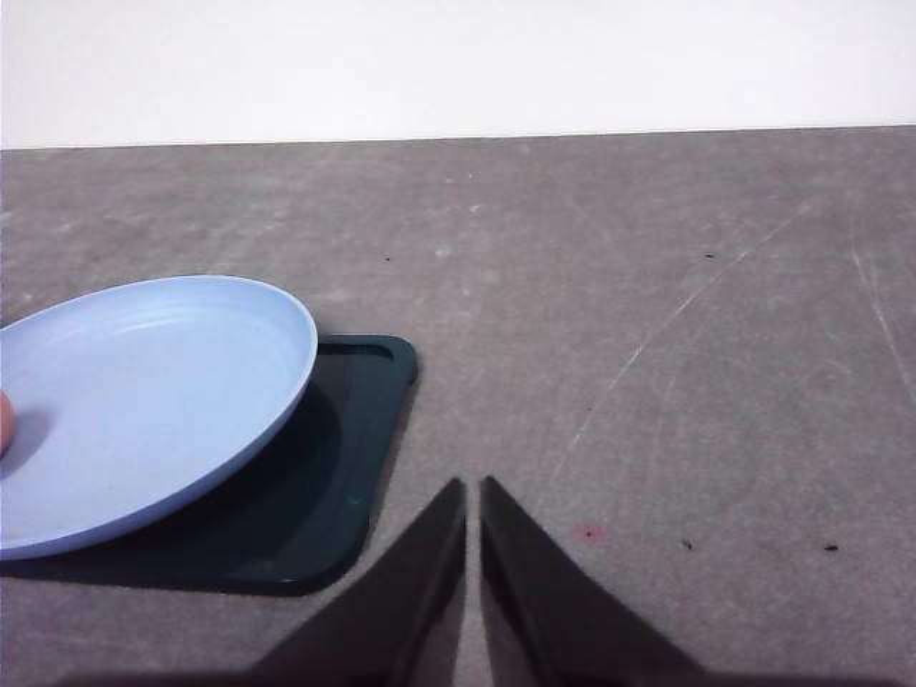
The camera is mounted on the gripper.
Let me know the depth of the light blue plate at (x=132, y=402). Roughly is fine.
Maybe 33 cm.

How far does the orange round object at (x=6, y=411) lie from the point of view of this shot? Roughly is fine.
That's 29 cm.

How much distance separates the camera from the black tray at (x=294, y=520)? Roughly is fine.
Roughly 26 cm.

